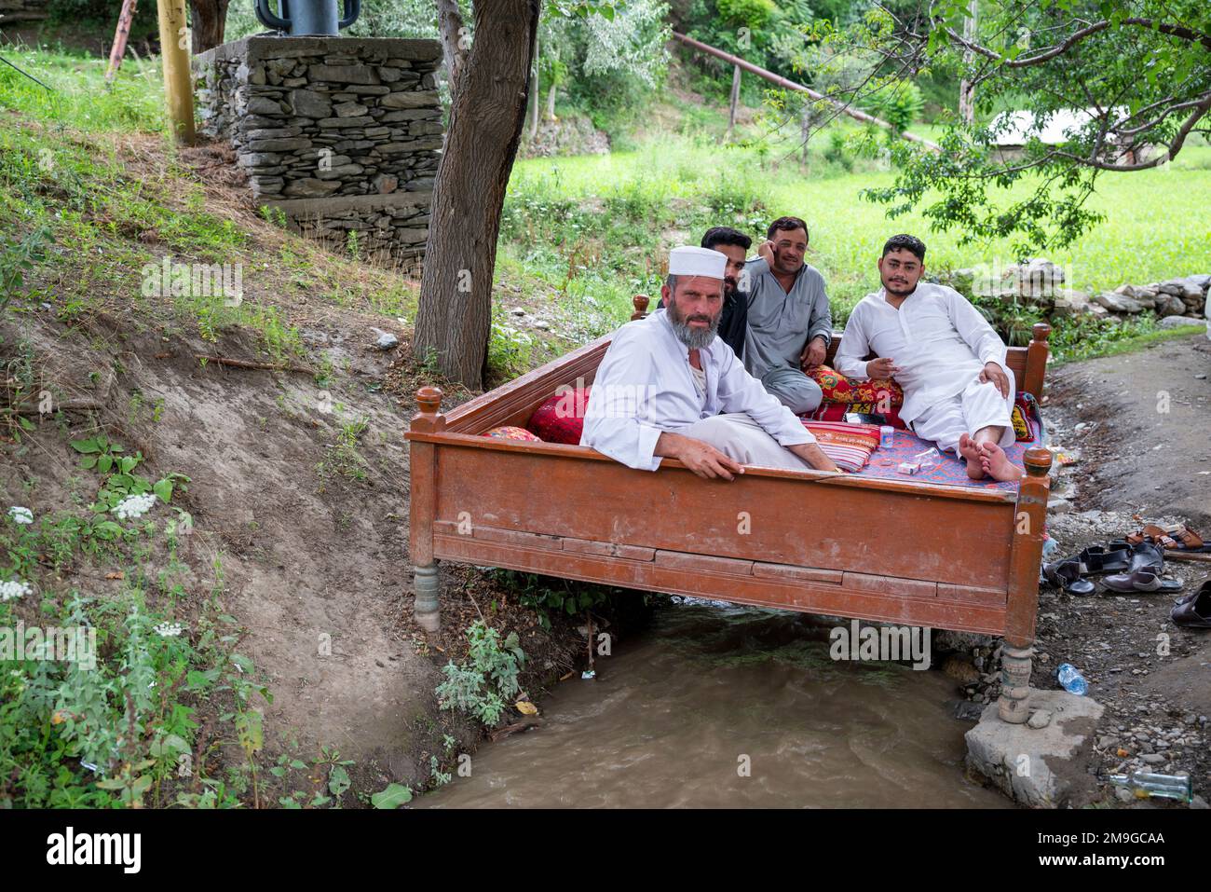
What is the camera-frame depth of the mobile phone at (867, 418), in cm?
615.2
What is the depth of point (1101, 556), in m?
5.824
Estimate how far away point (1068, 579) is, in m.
5.762
